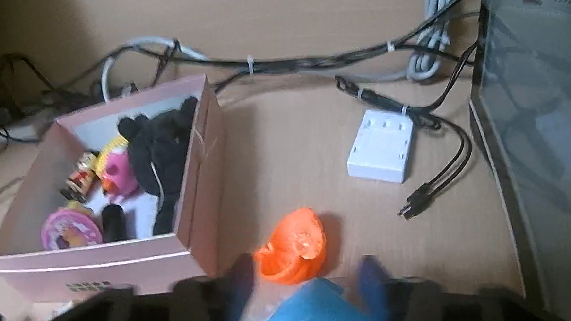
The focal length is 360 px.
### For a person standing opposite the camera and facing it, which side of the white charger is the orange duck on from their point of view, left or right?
right

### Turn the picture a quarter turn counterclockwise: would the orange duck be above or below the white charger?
below

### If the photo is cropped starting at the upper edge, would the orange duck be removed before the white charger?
no

